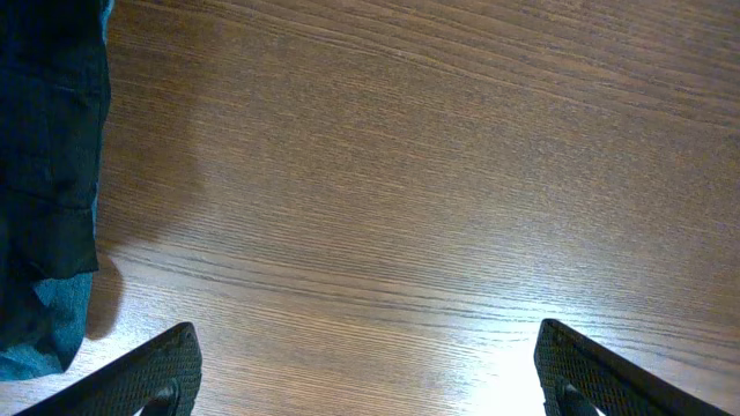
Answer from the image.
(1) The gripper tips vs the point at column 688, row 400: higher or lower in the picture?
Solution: higher
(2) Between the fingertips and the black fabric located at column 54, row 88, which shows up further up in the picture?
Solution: the black fabric located at column 54, row 88
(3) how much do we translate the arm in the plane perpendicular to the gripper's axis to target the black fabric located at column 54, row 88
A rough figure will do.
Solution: left 15 centimeters, up 5 centimeters
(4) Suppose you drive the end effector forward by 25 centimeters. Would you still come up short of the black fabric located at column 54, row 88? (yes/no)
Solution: no
